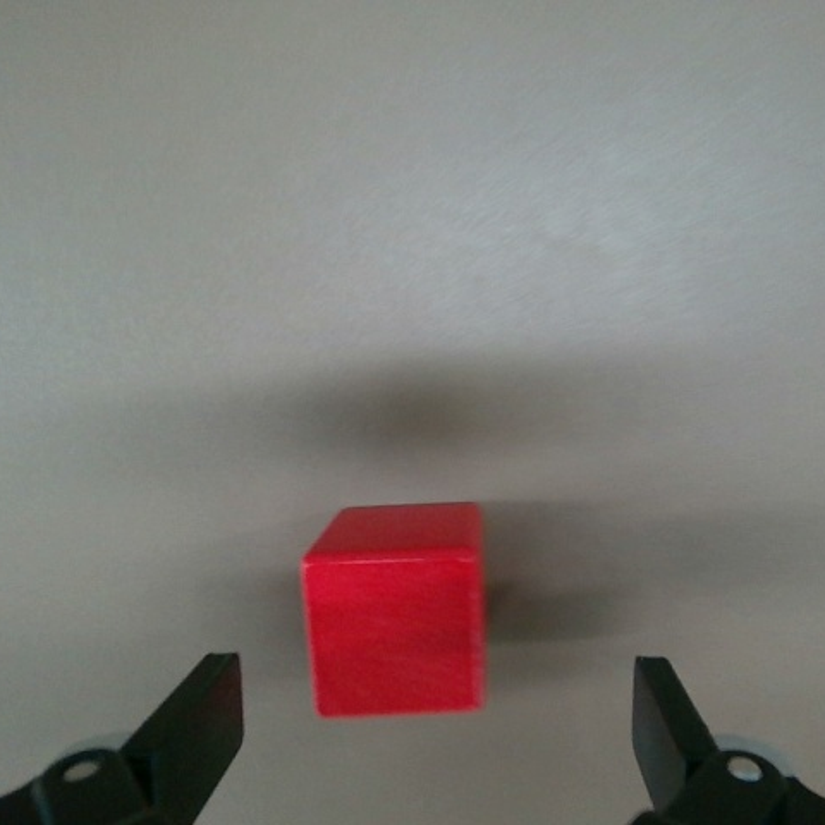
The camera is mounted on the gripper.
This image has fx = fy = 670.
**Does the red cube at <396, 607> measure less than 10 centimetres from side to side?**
Yes.

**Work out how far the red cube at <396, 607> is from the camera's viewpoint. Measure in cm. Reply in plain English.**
About 19.3 centimetres from the camera.

